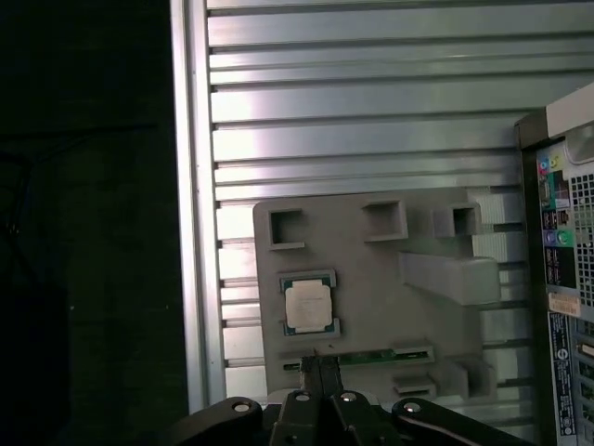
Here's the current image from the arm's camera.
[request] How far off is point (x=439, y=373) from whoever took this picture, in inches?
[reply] About 14.3 inches
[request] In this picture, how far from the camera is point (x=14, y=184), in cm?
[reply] About 112.0 centimeters
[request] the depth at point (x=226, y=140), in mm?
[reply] About 375 millimeters
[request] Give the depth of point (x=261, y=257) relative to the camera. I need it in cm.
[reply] About 36.5 centimeters
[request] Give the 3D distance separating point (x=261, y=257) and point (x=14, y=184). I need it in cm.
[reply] About 113.7 centimeters
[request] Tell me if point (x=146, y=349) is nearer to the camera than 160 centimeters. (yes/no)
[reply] Yes
